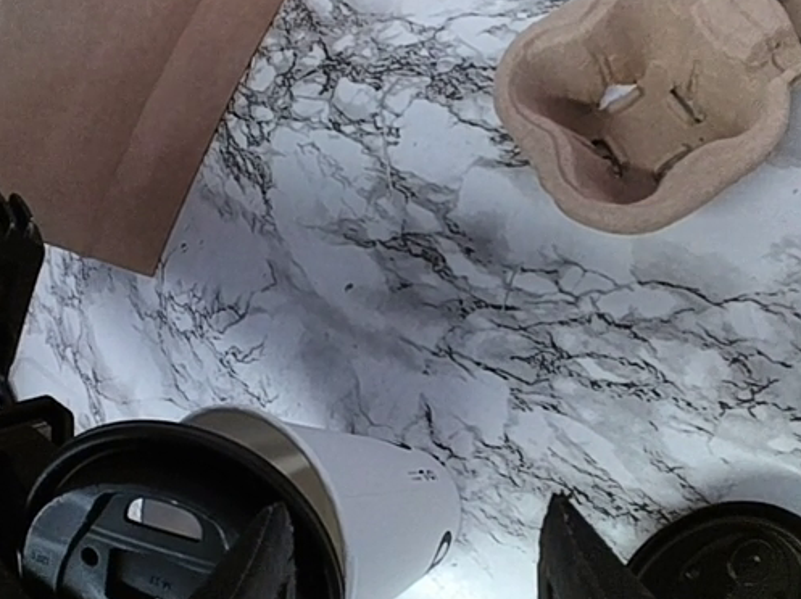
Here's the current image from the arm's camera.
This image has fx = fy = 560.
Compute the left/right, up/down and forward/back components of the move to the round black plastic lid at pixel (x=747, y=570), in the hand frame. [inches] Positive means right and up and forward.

5.0, -3.6, 1.1

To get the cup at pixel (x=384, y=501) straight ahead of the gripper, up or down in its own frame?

down

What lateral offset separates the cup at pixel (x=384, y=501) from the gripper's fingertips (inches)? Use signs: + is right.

-0.3

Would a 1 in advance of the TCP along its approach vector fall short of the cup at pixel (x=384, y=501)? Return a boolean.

true

